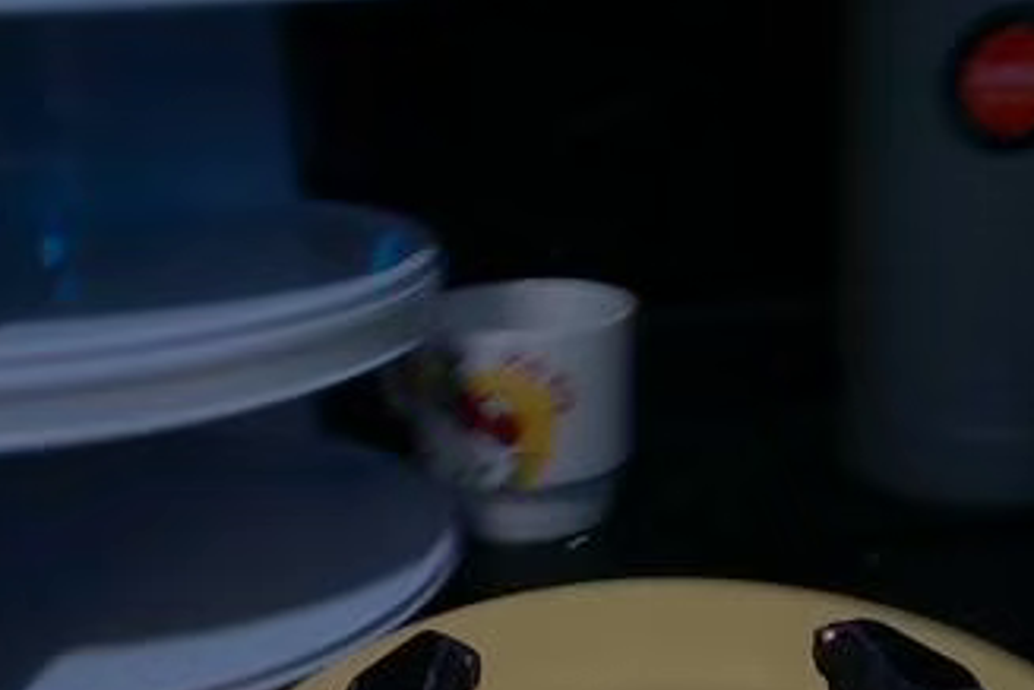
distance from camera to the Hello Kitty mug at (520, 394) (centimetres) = 45.5
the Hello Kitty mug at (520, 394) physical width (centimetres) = 8.6
